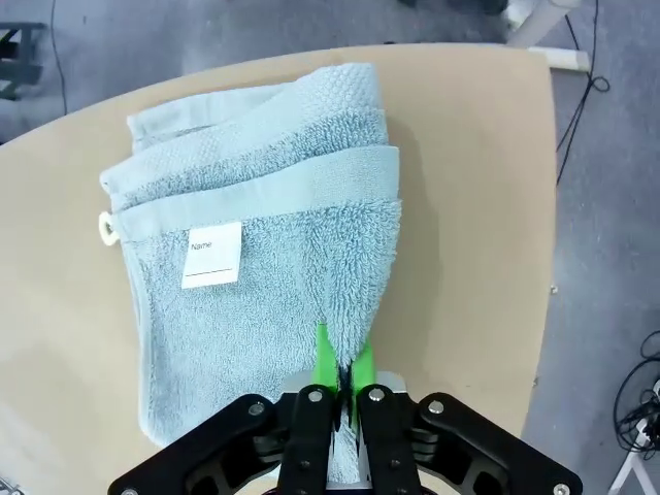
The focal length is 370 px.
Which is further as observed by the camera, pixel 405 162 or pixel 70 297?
pixel 70 297

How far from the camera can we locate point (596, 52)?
79.4 centimetres

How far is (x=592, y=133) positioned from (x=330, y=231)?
3.628ft

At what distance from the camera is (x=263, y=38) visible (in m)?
1.002

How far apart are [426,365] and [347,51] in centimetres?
17.3

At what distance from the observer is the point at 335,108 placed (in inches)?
5.64

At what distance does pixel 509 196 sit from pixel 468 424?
120mm

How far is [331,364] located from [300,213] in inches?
2.49

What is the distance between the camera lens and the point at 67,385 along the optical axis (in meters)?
0.280

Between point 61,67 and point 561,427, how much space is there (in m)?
2.529

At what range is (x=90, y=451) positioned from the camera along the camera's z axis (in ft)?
0.998

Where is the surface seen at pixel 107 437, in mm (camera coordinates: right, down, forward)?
(-217, 176, 285)

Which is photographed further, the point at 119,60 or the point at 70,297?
the point at 119,60

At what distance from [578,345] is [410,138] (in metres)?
1.203

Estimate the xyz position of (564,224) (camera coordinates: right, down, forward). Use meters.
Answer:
(0.685, -0.093, 0.951)

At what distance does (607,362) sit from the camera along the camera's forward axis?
3.305 feet

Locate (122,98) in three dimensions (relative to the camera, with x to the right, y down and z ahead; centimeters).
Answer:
(-13.5, -10.1, 19.8)

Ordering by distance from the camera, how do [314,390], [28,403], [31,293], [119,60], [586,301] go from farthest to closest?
[119,60]
[586,301]
[28,403]
[31,293]
[314,390]

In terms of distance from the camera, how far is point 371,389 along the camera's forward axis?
108 mm

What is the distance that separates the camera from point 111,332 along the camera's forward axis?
0.244 meters

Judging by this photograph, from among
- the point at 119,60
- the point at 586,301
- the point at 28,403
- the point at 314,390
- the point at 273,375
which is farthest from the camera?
the point at 119,60

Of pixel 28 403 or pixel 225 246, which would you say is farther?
pixel 28 403

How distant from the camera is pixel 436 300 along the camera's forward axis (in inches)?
7.42
